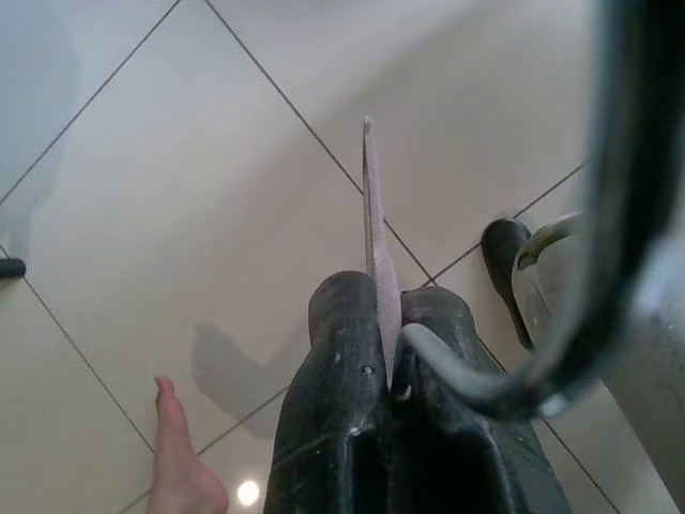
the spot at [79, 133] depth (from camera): 71 cm
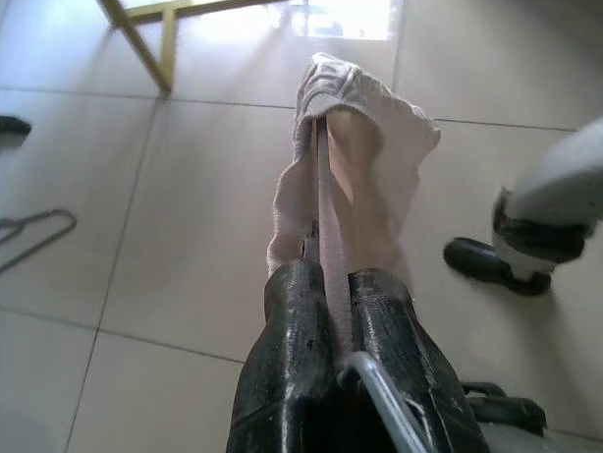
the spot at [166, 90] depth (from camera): 96 cm
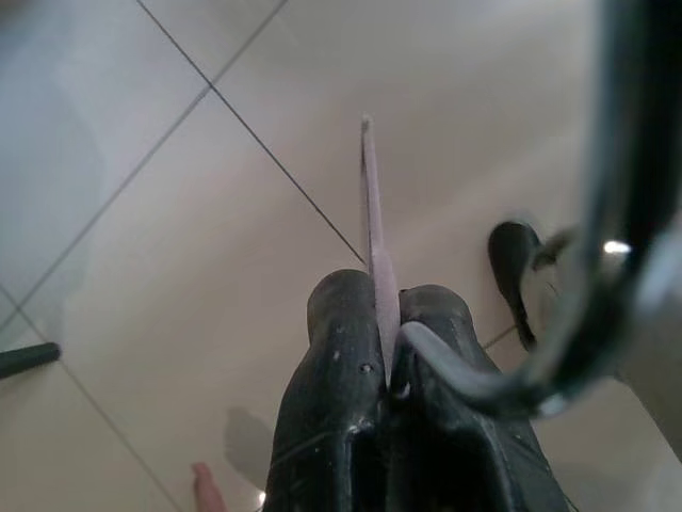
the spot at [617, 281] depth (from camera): 9 cm
